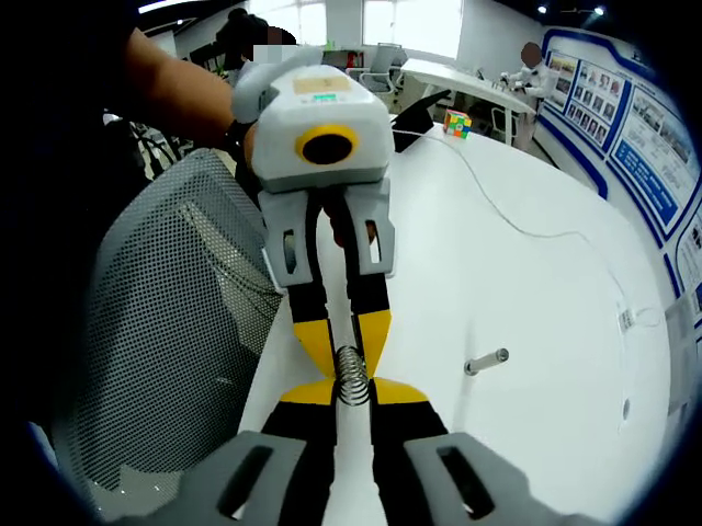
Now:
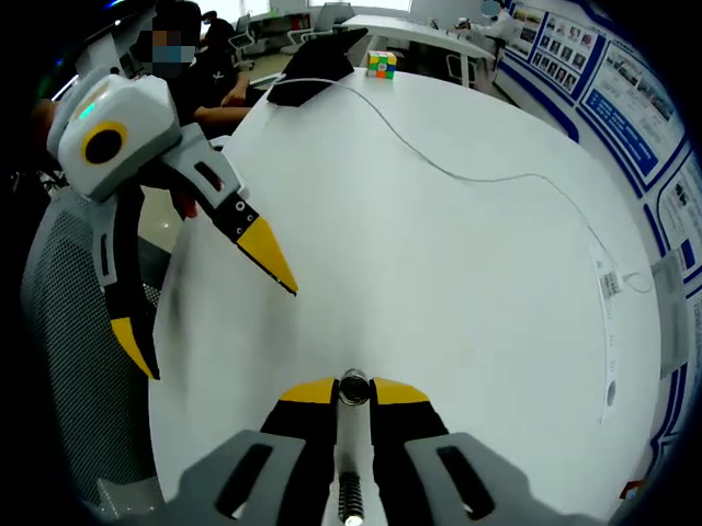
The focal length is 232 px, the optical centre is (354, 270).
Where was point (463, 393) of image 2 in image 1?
[533, 384]
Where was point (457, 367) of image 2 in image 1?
[530, 364]
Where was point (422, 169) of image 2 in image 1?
[502, 222]
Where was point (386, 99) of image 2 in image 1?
[467, 157]
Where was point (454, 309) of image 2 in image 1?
[527, 324]
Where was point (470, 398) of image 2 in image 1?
[536, 388]
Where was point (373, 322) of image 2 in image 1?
[480, 327]
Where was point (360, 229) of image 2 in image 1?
[468, 262]
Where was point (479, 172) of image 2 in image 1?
[538, 228]
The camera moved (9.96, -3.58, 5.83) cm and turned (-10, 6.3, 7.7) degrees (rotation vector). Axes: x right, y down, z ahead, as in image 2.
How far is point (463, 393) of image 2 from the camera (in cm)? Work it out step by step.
In image 1: (533, 384)
Lens distortion: too large to triangulate
Depth by eye ≈ 15.5 cm
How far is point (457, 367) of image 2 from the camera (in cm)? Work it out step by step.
In image 1: (530, 364)
Lens distortion: too large to triangulate
Depth by eye ≈ 16.4 cm
